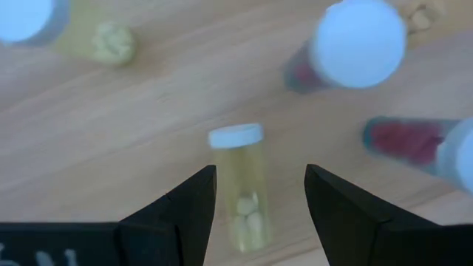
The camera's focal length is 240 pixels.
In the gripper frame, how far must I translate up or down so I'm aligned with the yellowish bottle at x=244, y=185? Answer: down: 20 mm
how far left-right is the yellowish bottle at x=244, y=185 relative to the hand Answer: left: 7 mm
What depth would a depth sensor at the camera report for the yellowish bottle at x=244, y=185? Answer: ~137 mm
